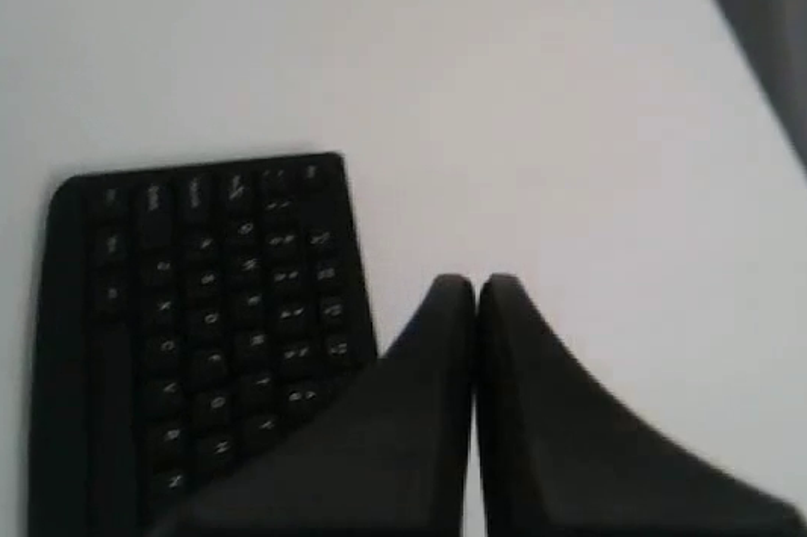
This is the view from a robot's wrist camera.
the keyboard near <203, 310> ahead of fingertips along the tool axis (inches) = 7.8
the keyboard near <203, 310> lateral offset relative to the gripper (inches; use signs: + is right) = -4.7
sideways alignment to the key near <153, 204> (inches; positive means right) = -5.9
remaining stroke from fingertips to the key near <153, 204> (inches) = 9.2
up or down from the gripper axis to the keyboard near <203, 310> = down
